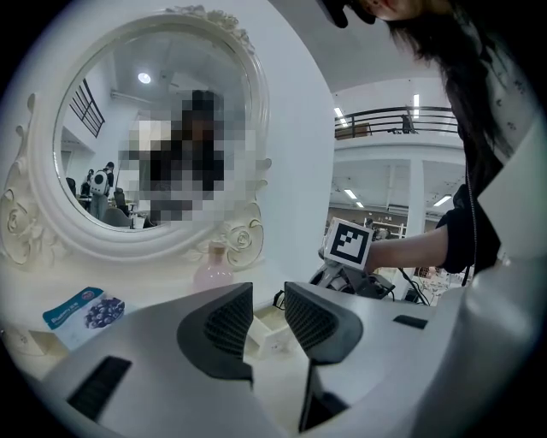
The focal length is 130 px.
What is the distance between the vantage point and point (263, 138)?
0.317 m

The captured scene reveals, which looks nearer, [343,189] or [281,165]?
[281,165]

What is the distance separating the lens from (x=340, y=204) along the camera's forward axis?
4610mm

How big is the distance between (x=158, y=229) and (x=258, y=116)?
1.168 feet

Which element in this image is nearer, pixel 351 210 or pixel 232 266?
pixel 232 266

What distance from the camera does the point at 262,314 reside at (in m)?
0.224

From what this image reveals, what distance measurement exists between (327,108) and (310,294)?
107.6 centimetres

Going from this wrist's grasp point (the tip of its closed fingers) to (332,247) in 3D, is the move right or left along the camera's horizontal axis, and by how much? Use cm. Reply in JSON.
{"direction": "right", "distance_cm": 8.3}

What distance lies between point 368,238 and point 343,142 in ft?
10.208

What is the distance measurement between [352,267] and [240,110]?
0.435m

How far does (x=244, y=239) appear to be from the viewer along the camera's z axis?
311 mm

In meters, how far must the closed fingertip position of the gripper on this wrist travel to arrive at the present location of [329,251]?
0.105

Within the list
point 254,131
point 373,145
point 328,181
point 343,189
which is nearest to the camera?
point 254,131

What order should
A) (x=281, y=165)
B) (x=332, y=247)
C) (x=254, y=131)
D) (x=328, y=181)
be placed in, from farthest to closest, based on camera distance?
(x=328, y=181) > (x=281, y=165) > (x=254, y=131) > (x=332, y=247)

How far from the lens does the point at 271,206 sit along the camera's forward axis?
0.435m

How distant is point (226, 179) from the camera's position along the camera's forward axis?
273 millimetres

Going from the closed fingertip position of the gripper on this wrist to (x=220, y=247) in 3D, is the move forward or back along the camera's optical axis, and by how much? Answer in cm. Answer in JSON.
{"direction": "forward", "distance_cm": 9.6}

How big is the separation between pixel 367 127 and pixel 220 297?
3.853 meters

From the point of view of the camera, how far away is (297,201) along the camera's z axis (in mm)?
542

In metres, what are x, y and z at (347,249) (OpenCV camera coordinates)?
(0.111, 0.045, 0.172)

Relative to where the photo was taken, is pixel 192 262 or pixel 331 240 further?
pixel 192 262

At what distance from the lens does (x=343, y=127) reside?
8.343 feet

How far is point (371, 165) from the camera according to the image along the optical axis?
236.0 centimetres

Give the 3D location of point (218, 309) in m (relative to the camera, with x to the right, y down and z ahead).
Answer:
(-0.032, 0.054, 0.065)

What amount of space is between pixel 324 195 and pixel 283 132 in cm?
46.2

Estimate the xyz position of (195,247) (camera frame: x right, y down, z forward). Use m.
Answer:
(-0.163, 0.061, 0.247)

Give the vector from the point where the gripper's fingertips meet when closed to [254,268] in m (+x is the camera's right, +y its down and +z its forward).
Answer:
(-0.061, 0.094, 0.256)
